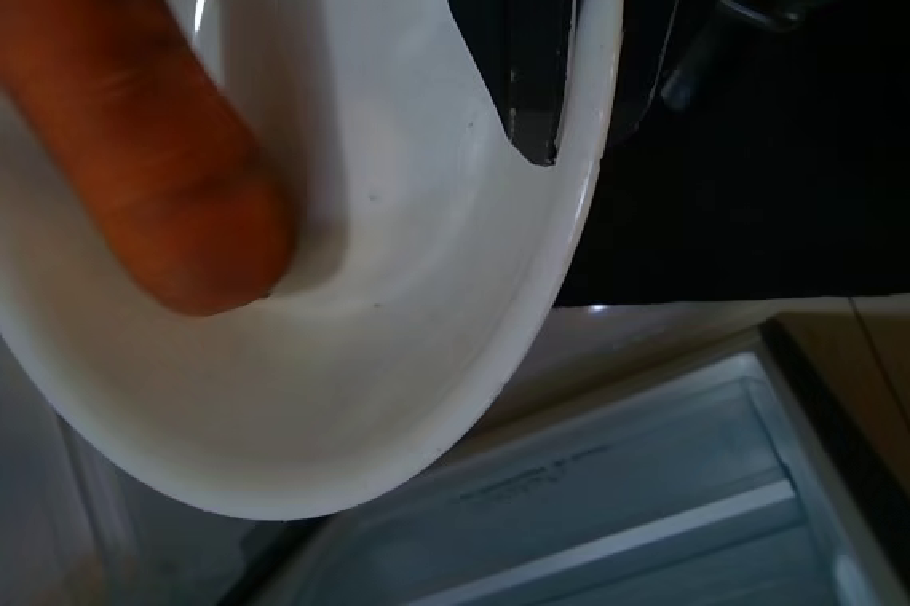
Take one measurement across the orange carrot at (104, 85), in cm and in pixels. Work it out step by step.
Physical size ≈ 3.4 cm
Edge pixels: (31, 129), (185, 37)
Size in pixels = sqrt((185 - 31)^2 + (129 - 37)^2) = 179 px
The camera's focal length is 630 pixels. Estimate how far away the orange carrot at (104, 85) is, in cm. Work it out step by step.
Distance = focal length * physical size / size in pixels = 630 * 3.4 / 179 = 12.0 cm
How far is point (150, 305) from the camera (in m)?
0.134
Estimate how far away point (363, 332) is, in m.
0.131
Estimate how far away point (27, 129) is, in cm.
13.3
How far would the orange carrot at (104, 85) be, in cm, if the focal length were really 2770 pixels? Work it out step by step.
Distance = focal length * physical size / size in pixels = 2770 * 3.4 / 179 = 52.6 cm
